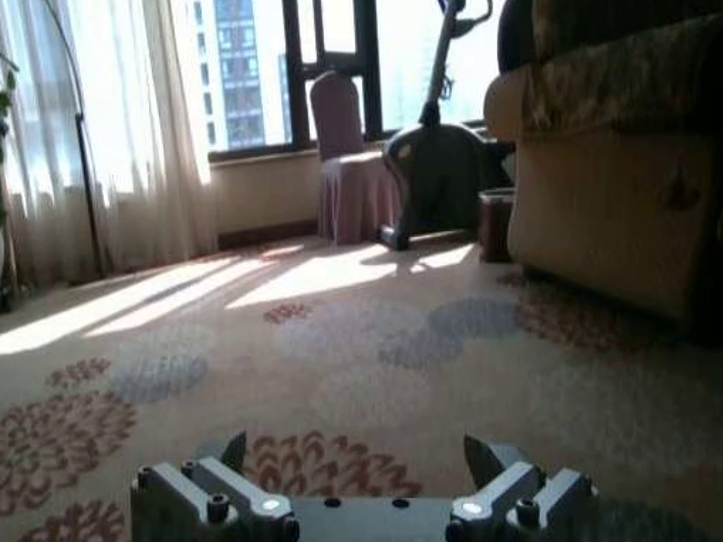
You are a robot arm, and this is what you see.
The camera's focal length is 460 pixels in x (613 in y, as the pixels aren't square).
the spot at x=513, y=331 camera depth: 5.2 ft
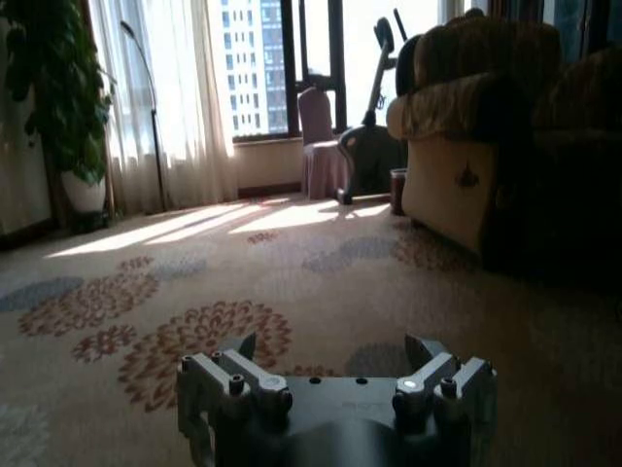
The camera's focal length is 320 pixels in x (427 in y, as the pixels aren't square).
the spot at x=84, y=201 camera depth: 9.2 ft
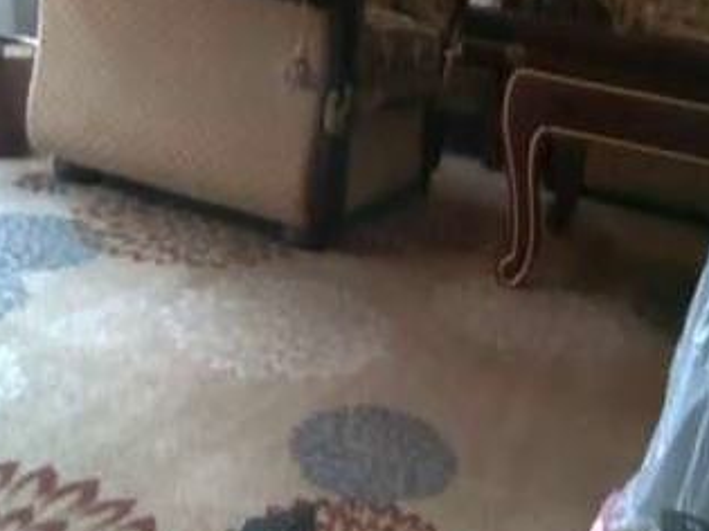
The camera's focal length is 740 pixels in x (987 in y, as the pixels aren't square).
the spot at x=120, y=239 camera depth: 5.9 ft
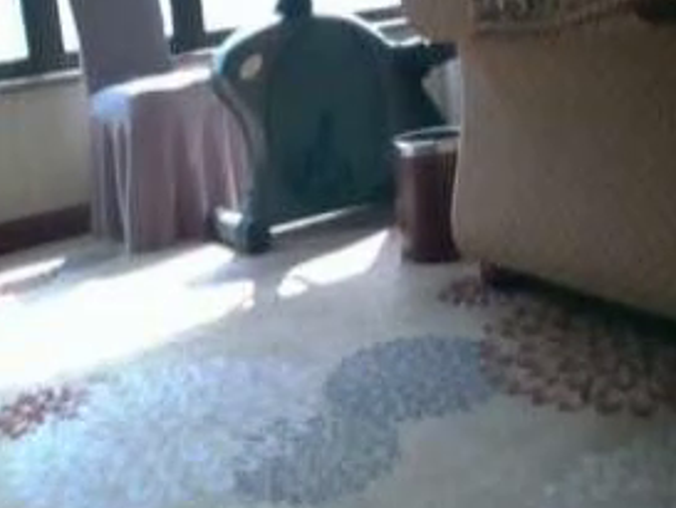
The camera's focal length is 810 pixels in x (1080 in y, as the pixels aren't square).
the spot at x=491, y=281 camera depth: 6.5 ft
